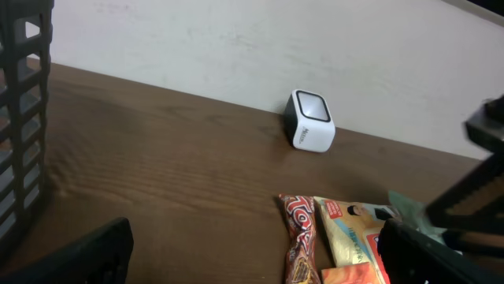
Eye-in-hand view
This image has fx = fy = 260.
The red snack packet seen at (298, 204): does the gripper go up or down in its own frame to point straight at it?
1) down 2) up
1)
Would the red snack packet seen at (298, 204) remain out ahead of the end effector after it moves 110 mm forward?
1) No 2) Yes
2)
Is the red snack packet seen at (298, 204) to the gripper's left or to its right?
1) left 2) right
2)
